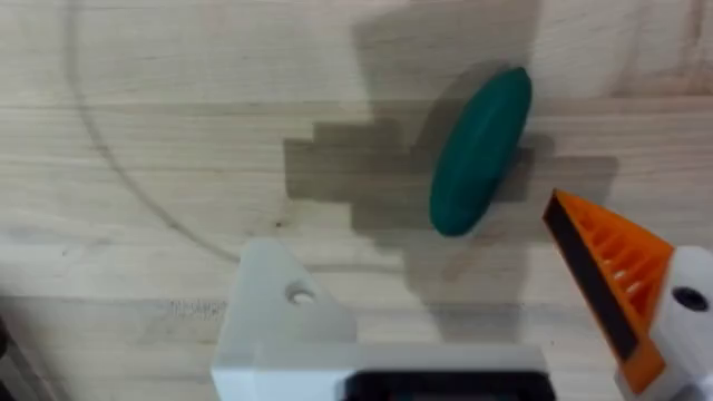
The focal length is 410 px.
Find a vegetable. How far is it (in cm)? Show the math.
Location: (481, 150)
Opposite edges: (437, 231), (522, 67)
Size in pixels = sqrt((522 - 437)^2 + (231 - 67)^2) = 185 px
True size ≈ 8.9 cm
Depth = focal length * true size / size in pixels = 410 * 8.9 / 185 = 19.7 cm
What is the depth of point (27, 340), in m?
0.298
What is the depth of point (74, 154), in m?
0.234
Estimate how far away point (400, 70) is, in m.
0.200
